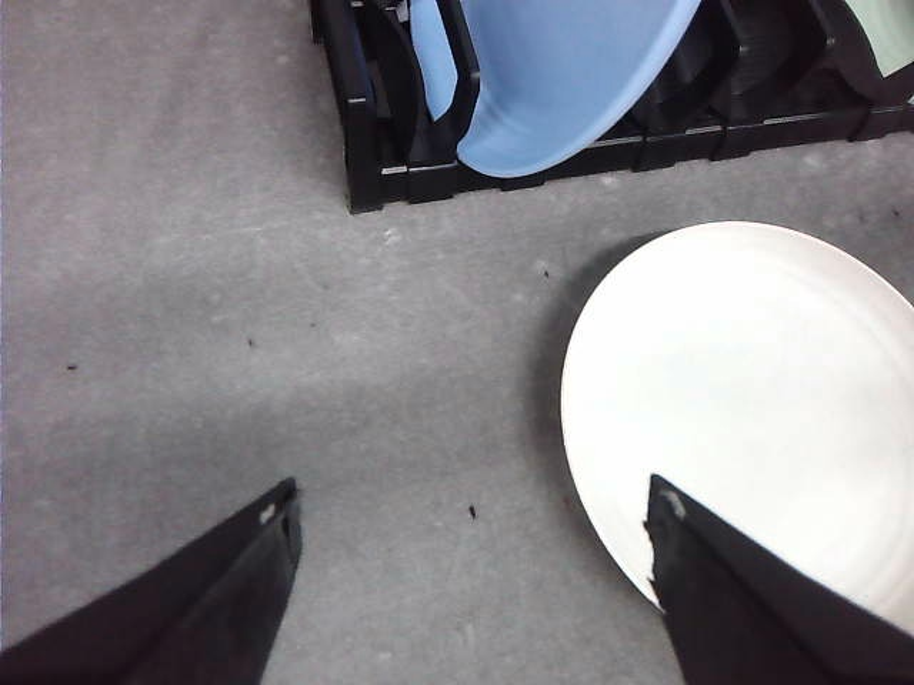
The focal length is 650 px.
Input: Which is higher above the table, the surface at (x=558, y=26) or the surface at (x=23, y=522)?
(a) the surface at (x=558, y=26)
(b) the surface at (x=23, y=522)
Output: a
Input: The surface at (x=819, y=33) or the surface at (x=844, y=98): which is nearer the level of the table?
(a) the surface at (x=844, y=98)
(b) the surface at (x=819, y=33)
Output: a
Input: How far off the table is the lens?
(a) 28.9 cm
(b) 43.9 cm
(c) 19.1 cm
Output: a
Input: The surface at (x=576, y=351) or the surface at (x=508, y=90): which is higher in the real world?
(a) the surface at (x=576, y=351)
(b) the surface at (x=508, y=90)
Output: b
